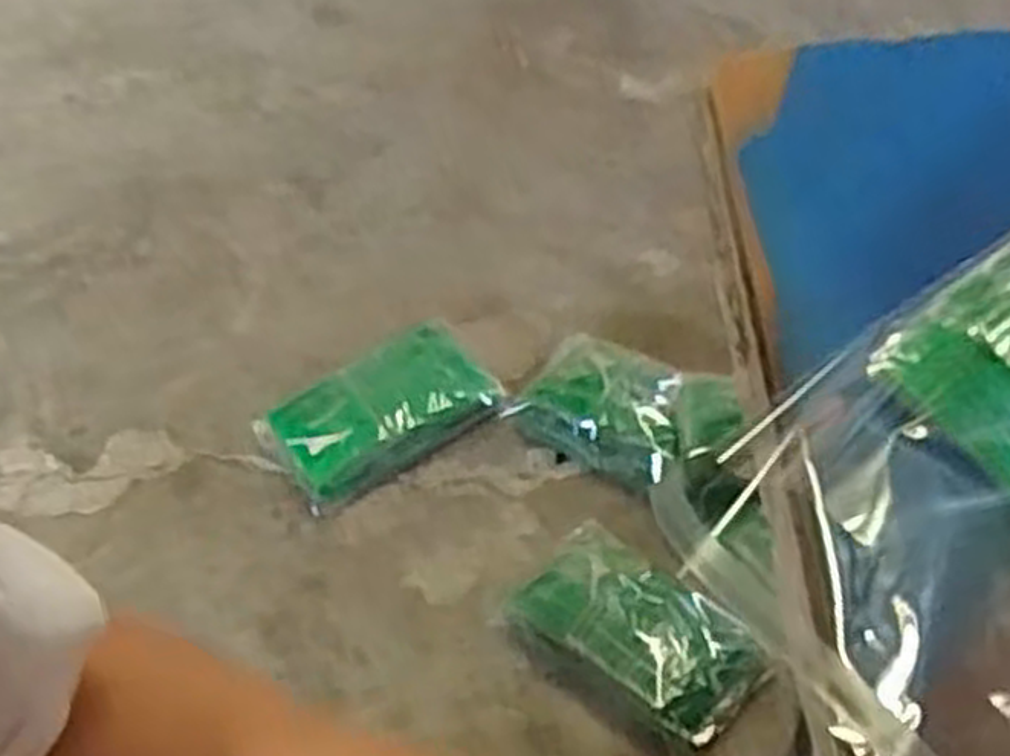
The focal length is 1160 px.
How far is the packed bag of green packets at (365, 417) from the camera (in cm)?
148.8
